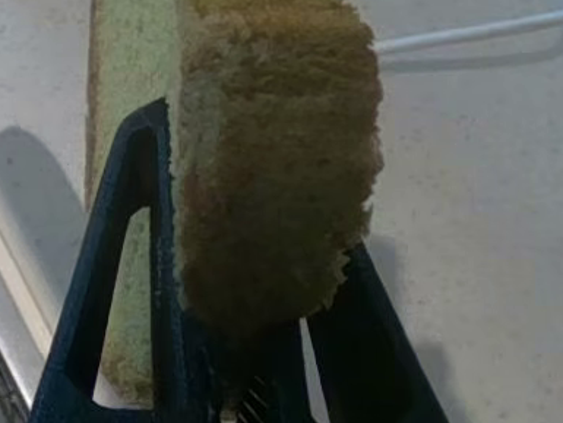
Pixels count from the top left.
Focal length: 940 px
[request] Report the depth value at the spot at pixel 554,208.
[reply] approx. 57.8 centimeters
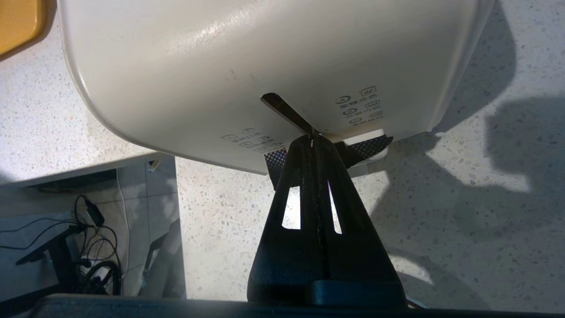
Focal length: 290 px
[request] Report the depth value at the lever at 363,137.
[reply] approx. 14.1 centimeters
